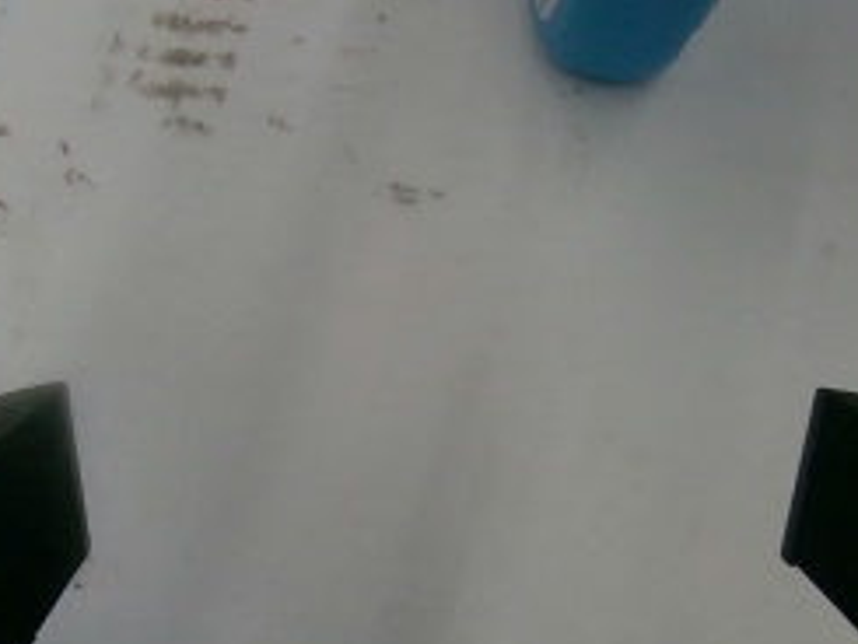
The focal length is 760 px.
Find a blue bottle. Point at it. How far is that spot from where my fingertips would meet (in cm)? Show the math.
Where the fingertips would meet: pixel (422, 439), depth ≈ 11.4 cm
Blue bottle: pixel (621, 15), depth ≈ 19.5 cm
Ahead = object depth - fingertip depth = 19.5 - 11.4 = 8.1 cm
Right of the fingertips ≈ 5.9 cm
Down from the fingertips ≈ -10.4 cm
Straight-line distance = √(ahead² + right² + down²) = √(8.1² + 5.9² + (-10.4)²) = 14.4 cm
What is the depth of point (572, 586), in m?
0.209
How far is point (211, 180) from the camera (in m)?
0.226
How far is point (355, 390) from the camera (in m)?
0.217
